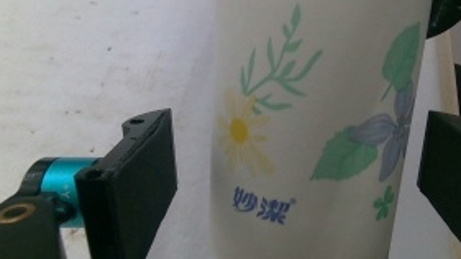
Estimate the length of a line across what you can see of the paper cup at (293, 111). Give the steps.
Real size ≈ 4.1 cm
Endpoints: (215, 111), (410, 111)
Size in pixels = 410 − 215 = 195 px
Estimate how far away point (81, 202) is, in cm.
6.8
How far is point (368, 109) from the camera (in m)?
0.068
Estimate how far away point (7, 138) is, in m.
0.193
